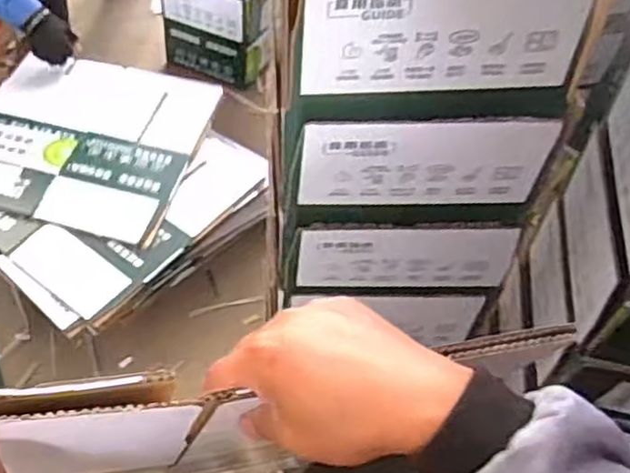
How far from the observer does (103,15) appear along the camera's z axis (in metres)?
2.115

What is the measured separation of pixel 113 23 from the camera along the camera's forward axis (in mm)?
2087

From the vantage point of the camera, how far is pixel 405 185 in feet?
2.291

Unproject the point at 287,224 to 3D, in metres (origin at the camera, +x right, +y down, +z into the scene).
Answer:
(-0.033, -0.011, 0.742)

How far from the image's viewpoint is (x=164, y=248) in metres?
1.328

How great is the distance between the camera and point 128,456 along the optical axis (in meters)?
1.132

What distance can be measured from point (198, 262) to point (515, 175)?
82.6cm

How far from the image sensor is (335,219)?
2.391 ft

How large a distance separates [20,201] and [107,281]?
0.282 m

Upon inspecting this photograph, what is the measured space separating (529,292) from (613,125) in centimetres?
27.5

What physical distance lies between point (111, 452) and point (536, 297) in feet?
2.361

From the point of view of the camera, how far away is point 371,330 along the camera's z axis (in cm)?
37.6

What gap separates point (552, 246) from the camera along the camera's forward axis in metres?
0.967

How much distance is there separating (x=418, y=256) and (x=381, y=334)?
0.416m

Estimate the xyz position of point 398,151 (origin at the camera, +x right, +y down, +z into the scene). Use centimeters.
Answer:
(7.3, -7.7, 66.8)

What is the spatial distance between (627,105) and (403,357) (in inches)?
22.46

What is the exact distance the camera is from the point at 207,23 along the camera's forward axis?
70.05 inches

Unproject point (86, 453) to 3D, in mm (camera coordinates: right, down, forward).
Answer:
(-392, 372, 1109)
